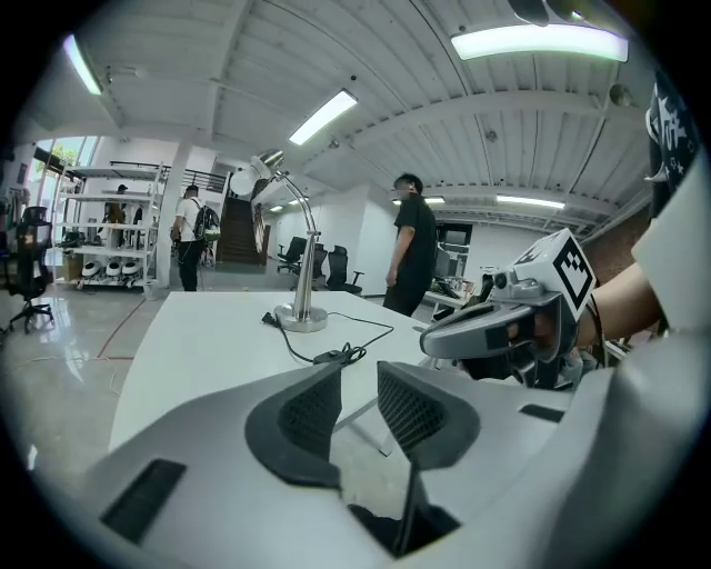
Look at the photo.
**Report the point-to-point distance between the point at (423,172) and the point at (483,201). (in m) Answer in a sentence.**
The actual distance between the point at (423,172) and the point at (483,201) is close to 1.62 meters.

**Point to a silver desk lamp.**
(299,316)

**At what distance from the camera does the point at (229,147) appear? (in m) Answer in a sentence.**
The distance between the lens and the point at (229,147) is 2.10 meters.

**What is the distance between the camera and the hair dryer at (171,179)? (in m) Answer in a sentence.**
I can't spot any hair dryer.

